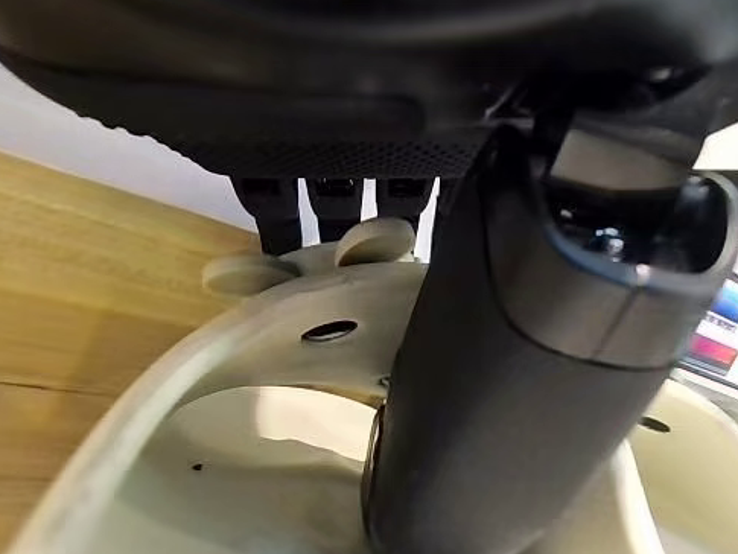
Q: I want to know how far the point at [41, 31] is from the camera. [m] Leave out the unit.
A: 0.050
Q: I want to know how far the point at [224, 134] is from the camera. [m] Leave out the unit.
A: 0.064
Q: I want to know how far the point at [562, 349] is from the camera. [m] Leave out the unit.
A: 0.055
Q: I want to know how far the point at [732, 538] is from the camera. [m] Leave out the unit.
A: 0.131
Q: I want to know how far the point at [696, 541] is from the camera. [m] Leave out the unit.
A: 0.135
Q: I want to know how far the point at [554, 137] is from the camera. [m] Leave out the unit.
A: 0.053
